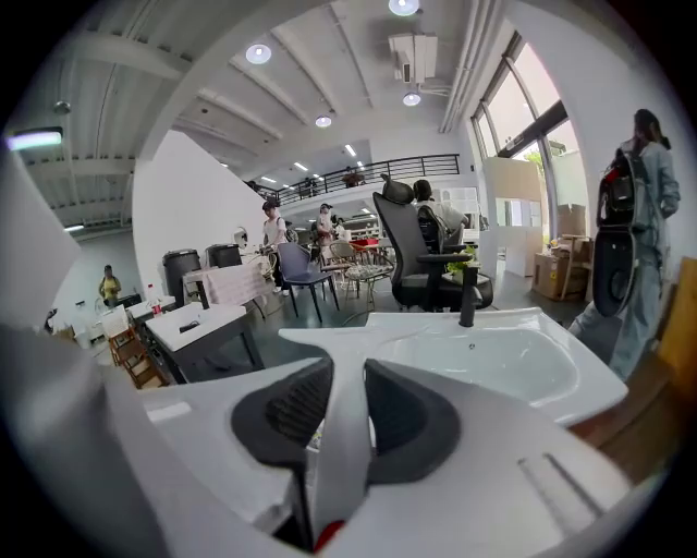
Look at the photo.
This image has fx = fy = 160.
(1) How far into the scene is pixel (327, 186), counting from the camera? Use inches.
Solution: 244.6 inches
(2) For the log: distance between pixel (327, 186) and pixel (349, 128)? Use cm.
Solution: 246.3 centimetres
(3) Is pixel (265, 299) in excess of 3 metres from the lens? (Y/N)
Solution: N
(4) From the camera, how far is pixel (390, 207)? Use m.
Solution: 0.952 metres
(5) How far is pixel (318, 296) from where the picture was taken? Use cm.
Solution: 238.1 centimetres
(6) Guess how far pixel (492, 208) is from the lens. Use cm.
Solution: 207.5 centimetres
